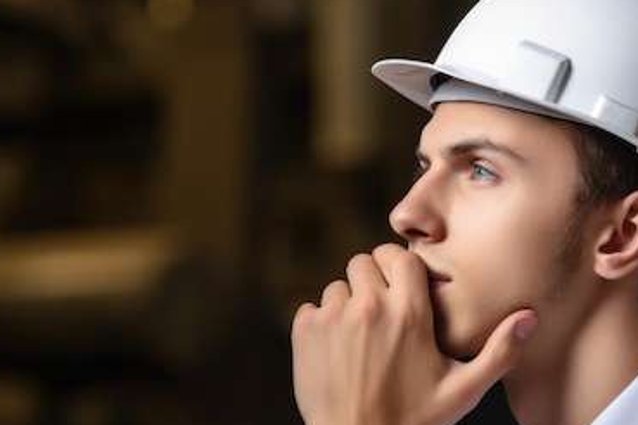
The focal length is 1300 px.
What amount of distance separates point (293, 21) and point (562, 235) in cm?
481

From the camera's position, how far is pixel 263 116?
544 centimetres

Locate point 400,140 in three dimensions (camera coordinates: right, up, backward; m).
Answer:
(0.31, 0.27, -4.93)

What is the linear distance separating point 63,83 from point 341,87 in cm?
235

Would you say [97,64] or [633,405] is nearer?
[633,405]

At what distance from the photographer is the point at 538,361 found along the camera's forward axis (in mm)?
1626

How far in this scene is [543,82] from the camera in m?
1.59

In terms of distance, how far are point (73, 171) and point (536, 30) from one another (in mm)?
7087

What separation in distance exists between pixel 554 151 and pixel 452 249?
0.58ft

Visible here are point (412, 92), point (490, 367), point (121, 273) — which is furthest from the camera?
point (121, 273)

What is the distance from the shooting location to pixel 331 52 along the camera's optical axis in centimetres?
614

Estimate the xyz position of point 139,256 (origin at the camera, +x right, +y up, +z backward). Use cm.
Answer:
(-72, -18, -519)

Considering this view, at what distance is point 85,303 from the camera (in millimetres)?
5297

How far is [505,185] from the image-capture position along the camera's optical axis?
62.9 inches

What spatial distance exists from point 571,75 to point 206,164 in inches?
155

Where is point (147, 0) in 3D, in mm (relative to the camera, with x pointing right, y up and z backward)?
(-1082, 1340, -8236)

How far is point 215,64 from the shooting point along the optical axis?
5.46 meters

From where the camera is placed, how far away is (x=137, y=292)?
5.05 metres

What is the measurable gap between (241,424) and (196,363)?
0.31 metres

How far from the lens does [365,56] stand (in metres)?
5.89

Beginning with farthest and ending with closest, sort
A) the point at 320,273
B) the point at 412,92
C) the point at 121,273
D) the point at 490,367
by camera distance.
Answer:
the point at 320,273 → the point at 121,273 → the point at 412,92 → the point at 490,367

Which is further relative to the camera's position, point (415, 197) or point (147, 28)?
point (147, 28)

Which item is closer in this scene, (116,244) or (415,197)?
(415,197)
